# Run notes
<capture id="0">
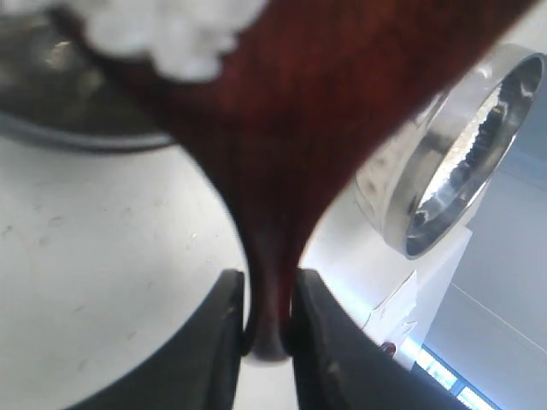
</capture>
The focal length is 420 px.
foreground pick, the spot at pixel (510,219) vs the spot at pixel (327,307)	The spot at pixel (327,307)
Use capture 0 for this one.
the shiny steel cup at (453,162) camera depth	30.4 centimeters
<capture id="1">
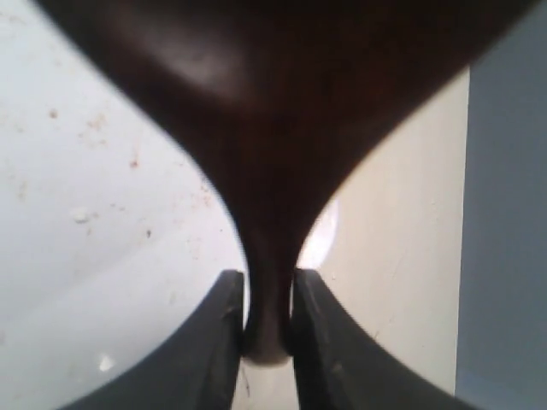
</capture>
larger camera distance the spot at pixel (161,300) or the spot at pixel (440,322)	The spot at pixel (440,322)
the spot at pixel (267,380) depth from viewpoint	22.8 centimeters
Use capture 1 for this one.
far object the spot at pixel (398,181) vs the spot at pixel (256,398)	The spot at pixel (398,181)
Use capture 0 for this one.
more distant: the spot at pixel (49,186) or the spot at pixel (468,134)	The spot at pixel (468,134)
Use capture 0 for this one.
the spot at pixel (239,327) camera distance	9.6 centimeters
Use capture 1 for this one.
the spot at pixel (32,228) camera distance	12.4 centimeters
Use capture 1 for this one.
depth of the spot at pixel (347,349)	7.7 centimeters
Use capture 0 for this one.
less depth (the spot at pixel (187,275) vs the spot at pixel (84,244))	The spot at pixel (84,244)
